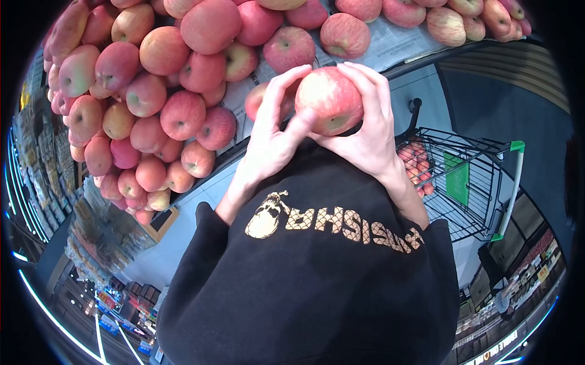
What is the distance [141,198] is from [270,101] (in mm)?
444

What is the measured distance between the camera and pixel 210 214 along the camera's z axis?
27.5cm

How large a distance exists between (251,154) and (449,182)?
3.097 ft

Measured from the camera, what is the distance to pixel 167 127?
0.766 feet

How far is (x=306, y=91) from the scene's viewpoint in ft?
0.56

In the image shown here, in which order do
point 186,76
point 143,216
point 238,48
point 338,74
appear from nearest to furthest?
point 338,74 → point 186,76 → point 238,48 → point 143,216

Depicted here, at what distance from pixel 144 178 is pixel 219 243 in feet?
0.75

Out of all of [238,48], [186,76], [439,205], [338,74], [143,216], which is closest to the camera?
[338,74]

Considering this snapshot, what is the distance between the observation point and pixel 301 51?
21.4 centimetres

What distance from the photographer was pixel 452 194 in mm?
698

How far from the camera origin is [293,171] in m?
0.25

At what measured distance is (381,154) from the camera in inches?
7.79

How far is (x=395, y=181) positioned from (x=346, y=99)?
0.13 metres

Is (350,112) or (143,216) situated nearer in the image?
(350,112)

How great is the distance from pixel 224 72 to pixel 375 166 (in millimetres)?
255

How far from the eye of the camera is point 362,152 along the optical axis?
0.672 ft

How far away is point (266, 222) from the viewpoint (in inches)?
7.78

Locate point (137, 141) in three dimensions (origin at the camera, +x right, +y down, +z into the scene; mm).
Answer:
(-273, -71, 237)

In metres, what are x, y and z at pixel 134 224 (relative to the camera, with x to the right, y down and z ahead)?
(-1.545, 0.416, 1.296)

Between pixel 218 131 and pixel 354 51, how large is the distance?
0.26 meters

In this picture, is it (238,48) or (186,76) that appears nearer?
(186,76)

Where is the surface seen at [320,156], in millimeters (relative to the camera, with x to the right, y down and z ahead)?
(41, -38, 281)

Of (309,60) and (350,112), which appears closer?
(350,112)
